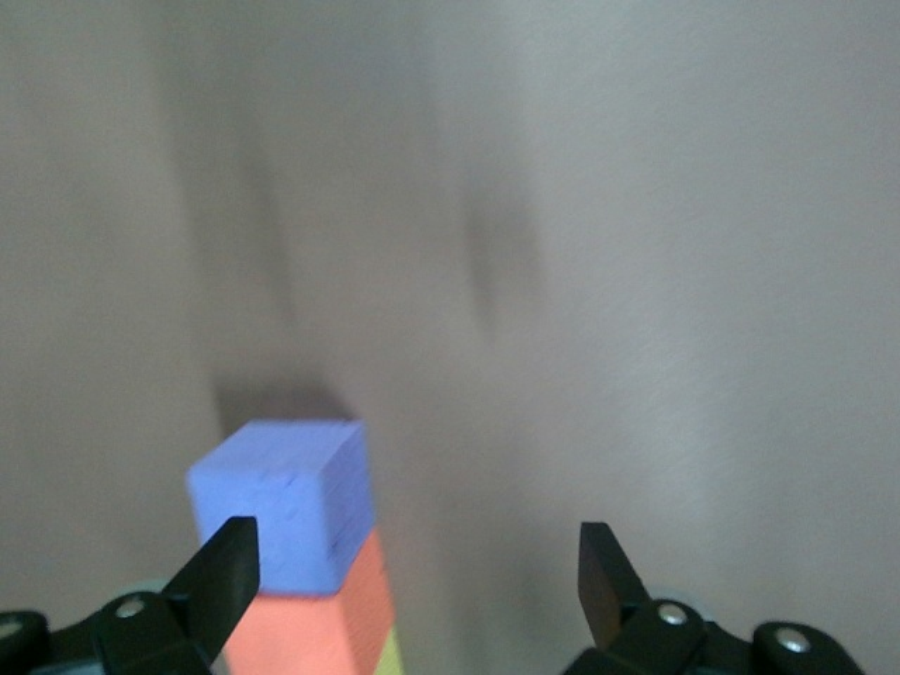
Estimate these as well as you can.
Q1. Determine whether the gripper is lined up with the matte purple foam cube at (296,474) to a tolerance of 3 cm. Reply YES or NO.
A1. NO

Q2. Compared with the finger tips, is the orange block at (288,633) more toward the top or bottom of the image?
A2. Bottom

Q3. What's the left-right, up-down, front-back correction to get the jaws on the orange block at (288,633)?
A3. Left by 6 cm, down by 8 cm, forward by 7 cm

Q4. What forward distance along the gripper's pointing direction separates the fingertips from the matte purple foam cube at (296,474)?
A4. About 6 cm

